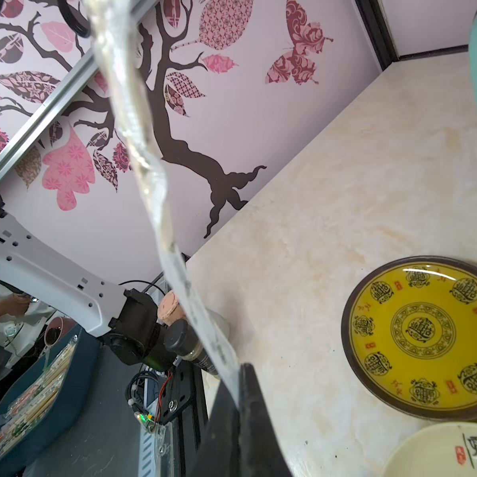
If every pixel's y were replaced by height minus y, which side would the cream plate near column 452, row 448 land on, left or right?
Right
Which direction, left or right, would you tug the yellow plate near column 438, row 340 to get it farther from the middle of the image?
Right
Which way should a virtual pan shift the view, left or right, so that the yellow plate near column 438, row 340 drifts toward the centre?
Right
